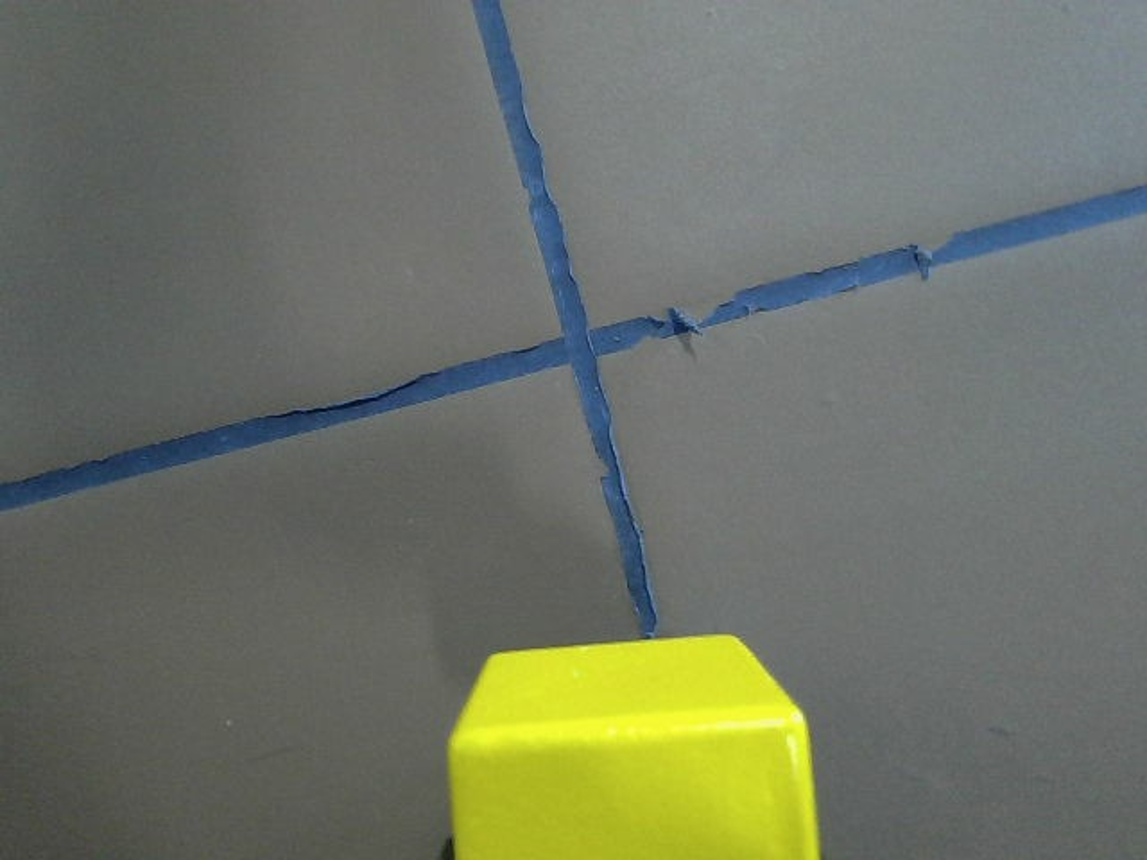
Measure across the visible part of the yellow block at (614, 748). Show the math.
Real span ≈ 5.2 cm
Opposite edges: (450, 748), (809, 748)
Apparent span = 809 − 450 = 359 px
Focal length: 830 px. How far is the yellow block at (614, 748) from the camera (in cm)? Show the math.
Depth = focal length × real span ÷ apparent span = 830 × 5.2 ÷ 359 = 12.0 cm
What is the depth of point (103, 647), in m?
0.306
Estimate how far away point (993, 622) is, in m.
0.288
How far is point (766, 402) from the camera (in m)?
0.298
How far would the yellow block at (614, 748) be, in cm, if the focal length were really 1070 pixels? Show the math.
Depth = focal length × real span ÷ apparent span = 1070 × 5.2 ÷ 359 = 15.5 cm
